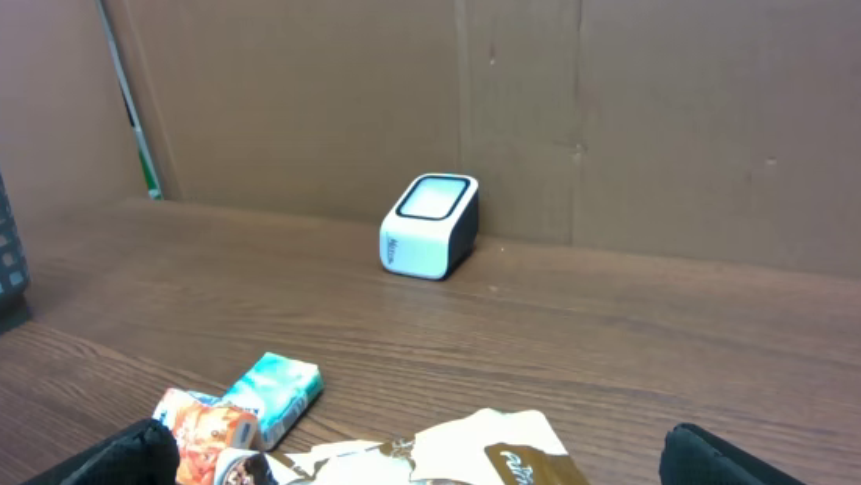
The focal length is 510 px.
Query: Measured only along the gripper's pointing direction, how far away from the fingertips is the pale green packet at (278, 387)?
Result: approx. 232 mm
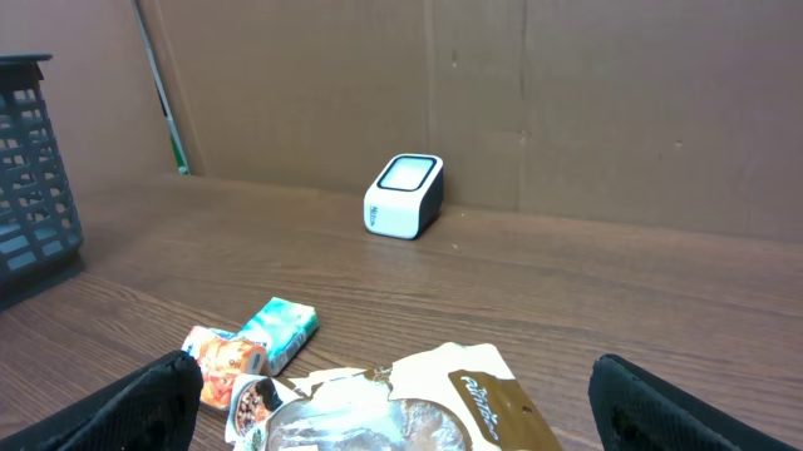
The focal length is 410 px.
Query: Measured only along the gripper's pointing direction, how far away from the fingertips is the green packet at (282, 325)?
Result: approx. 232 mm
